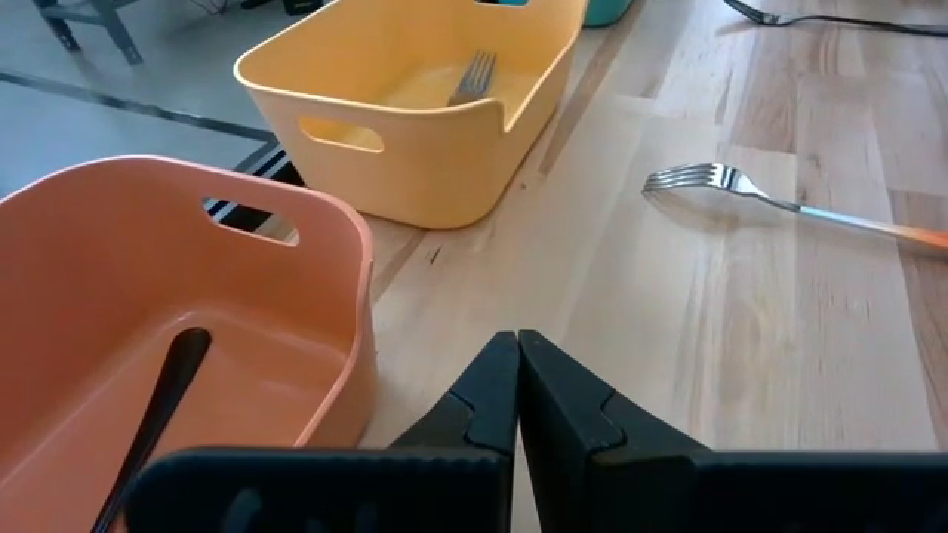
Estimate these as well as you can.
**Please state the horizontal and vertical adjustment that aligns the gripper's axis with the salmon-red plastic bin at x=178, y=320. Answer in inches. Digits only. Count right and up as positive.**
(-5.9, -1.7)

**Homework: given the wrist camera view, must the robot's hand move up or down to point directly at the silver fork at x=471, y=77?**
up

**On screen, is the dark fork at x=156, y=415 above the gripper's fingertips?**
no

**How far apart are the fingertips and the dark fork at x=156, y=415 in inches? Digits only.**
6.7

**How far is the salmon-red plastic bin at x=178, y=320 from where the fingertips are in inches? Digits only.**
7.4

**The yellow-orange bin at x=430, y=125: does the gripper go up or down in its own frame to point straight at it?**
up

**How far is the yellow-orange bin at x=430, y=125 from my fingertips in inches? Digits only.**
4.9

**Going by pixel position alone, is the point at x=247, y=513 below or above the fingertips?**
below

